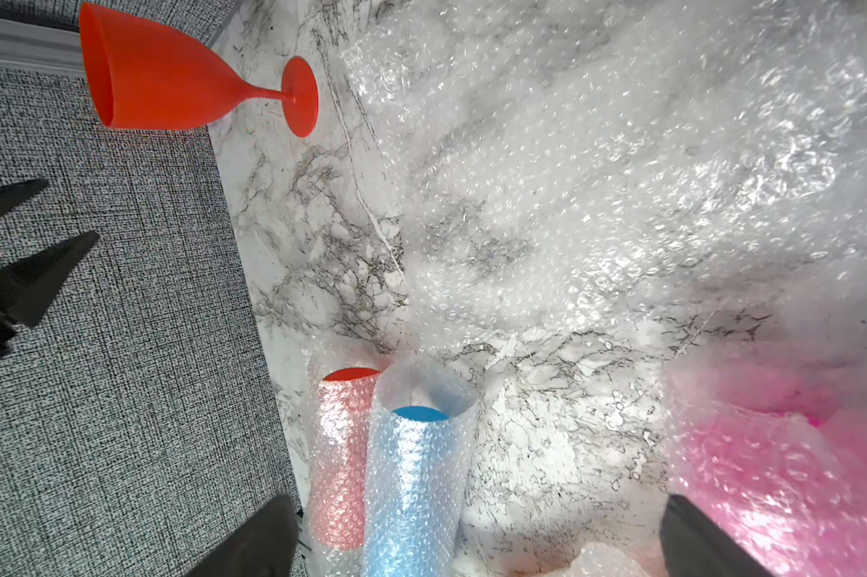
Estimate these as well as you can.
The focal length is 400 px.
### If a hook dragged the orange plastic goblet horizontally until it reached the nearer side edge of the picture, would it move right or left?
left

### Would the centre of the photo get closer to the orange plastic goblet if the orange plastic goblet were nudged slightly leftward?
no

